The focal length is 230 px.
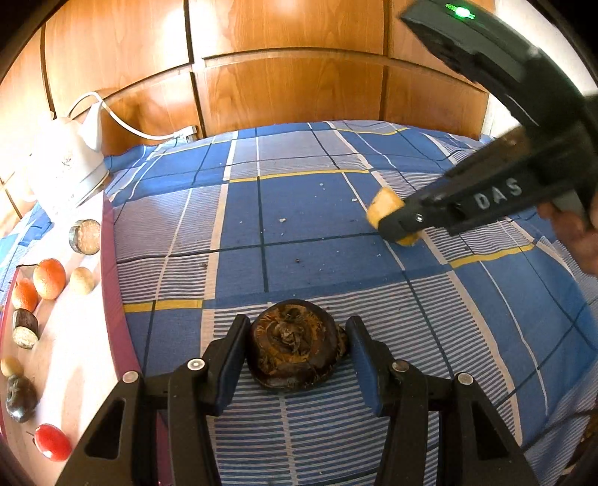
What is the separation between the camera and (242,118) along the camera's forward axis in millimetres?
374

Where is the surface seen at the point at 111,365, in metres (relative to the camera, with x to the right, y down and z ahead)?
(-0.087, 0.049, 0.073)

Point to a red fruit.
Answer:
(54,440)

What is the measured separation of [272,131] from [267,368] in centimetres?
37.1

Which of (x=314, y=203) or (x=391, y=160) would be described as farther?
(x=391, y=160)

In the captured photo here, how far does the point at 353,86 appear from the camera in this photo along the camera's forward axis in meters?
0.35

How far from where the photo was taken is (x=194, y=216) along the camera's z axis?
19.2cm

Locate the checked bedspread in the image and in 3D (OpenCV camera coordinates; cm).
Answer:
(318, 209), at (1.8, -4.4, 19.4)

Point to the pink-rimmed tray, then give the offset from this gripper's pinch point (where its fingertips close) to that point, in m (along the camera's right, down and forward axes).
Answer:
(111, 261), offset (-0.149, -0.034, 0.011)

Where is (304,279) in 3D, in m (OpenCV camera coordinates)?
(0.005, 0.011, 0.144)

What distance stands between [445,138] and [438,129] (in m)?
0.10

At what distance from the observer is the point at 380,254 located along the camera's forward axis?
0.16m

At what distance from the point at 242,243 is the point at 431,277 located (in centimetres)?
13.8

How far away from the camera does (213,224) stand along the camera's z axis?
0.18 m

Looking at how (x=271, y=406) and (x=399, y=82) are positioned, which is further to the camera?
(x=399, y=82)

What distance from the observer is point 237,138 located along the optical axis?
1.095 ft

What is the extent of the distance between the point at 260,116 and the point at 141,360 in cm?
43.5

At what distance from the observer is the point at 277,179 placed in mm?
230

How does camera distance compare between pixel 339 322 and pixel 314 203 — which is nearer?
pixel 339 322

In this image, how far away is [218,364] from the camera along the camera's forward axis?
7.4cm
